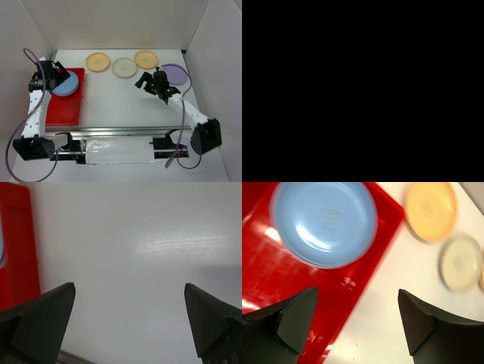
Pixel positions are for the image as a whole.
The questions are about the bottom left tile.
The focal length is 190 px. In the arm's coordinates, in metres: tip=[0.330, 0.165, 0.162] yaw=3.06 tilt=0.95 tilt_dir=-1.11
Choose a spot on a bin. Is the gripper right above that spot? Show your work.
Bin: pixel (18, 259)
Going straight down, the gripper lands at: (195, 268)
Error right in the image ≈ -0.391 m
Error up in the image ≈ -0.003 m
Image right, in the arm's axes = (cos(yaw), sin(yaw)) = (cos(3.06), sin(3.06)) = (-0.997, 0.082)
Image up, in the arm's axes = (-sin(yaw), cos(yaw)) = (-0.082, -0.997)
Move = error right × image right + error up × image up = -0.391 × (-0.997, 0.082) + (-0.003) × (-0.082, -0.997) = (0.390, -0.029) m
New position = tip + move = (0.330, 0.165) + (0.390, -0.029) = (0.720, 0.136) m
Distance to move = √(0.390² + (-0.029)²) = 0.391 m
Lined up (within 0.02 m)? 0.391 ≥ 0.02, so no
